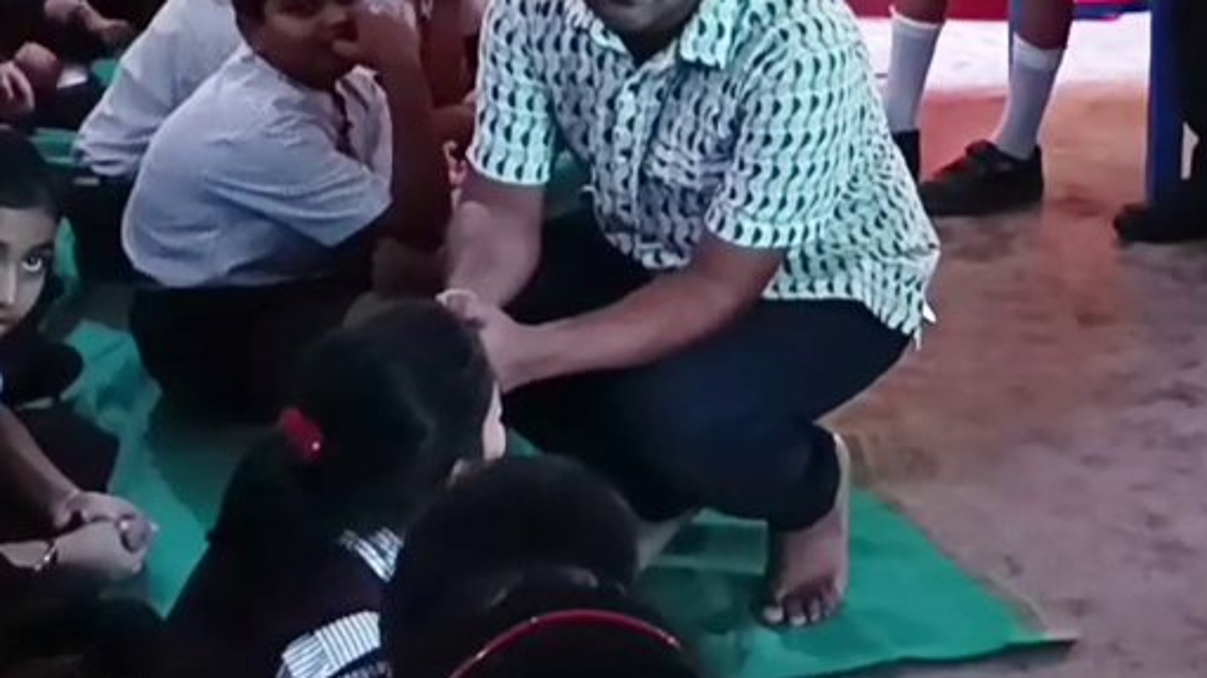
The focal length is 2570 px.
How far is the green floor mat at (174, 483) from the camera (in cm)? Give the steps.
Opposite edges: (81, 322), (183, 587)
Real span ≈ 33.6 cm
Span in the image = √((183 − 81)² + (587 − 322)²) = 284 px
Depth = focal length × real span ÷ span in the image = 2570 × 33.6 ÷ 284 = 304.1 cm
